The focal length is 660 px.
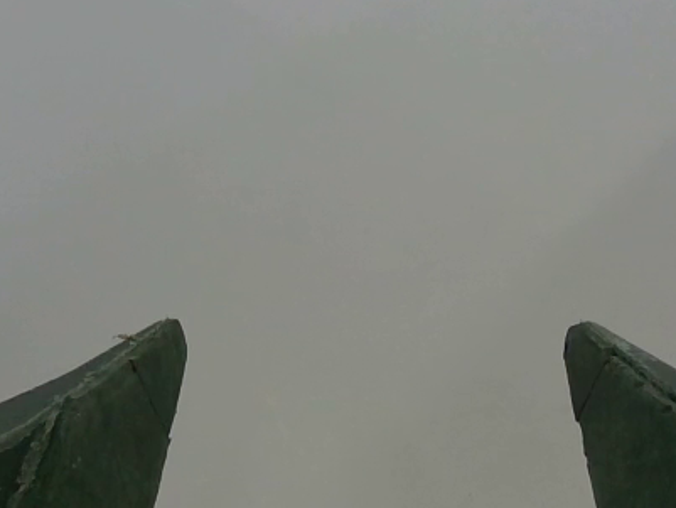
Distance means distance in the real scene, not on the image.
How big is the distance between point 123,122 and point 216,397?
0.189 m

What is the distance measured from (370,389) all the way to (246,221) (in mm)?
148

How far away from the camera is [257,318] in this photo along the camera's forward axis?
441 mm

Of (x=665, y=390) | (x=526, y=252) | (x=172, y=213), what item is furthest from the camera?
(x=526, y=252)

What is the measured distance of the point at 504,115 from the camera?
0.430m

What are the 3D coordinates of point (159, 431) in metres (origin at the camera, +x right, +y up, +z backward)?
(-0.036, -0.036, -0.136)

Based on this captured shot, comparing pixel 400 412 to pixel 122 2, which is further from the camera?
pixel 400 412

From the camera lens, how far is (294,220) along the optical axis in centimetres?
42.7

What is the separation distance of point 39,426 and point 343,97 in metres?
0.345

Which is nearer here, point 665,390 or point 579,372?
point 665,390

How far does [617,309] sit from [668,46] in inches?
7.44

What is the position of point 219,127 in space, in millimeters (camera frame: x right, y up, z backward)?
(-71, 77, -405)

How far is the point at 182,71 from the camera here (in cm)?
39.3

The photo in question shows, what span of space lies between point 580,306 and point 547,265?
0.044 m

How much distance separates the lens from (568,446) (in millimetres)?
503

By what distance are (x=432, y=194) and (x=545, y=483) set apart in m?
0.252

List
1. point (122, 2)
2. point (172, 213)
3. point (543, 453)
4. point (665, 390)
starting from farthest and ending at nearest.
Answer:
point (543, 453), point (172, 213), point (122, 2), point (665, 390)

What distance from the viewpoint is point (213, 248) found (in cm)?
42.4

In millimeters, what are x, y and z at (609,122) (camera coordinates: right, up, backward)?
(187, 90, -442)

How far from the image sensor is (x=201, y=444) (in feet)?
1.502

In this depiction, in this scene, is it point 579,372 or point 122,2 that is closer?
point 579,372

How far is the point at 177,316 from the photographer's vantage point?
432 mm

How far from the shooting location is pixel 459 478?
496 millimetres
